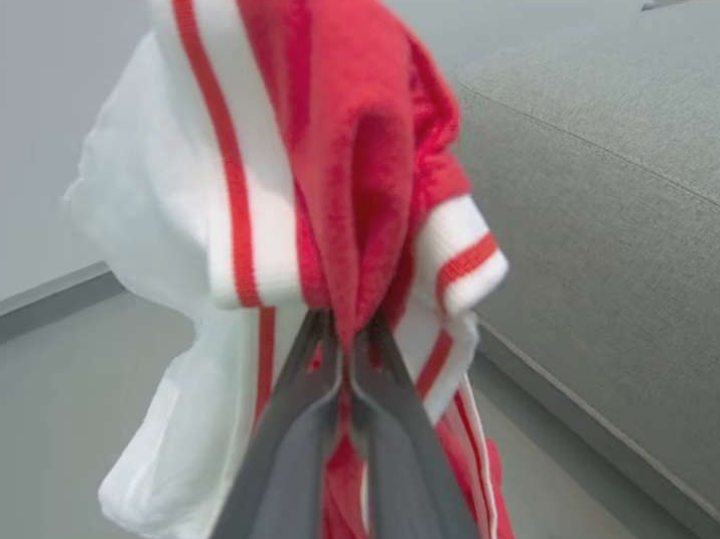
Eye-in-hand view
Input: Could you tell me how far apart the spot at (657, 23) and the spot at (625, 496) really are (inches)? A rough figure will do. Spell it out.
Output: twenty inches
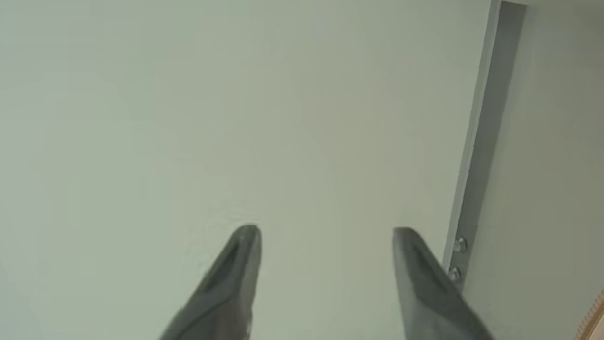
Input: Could you tell me how far apart the spot at (37, 95) and the spot at (15, 89) really are (inches)? A rough figure will do. Spell it out.
Output: one inch
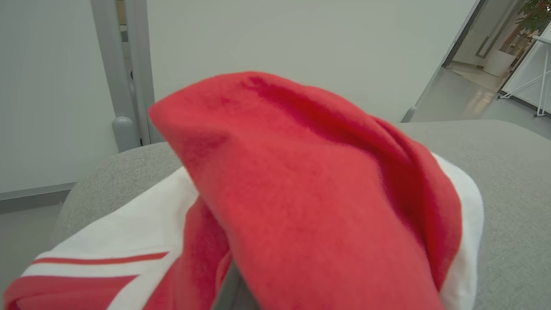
Input: Could you tell me how far apart the spot at (107, 279) and the spot at (455, 8) really are (inches)? A rough figure will do. Spell it out.
Output: thirty-eight inches
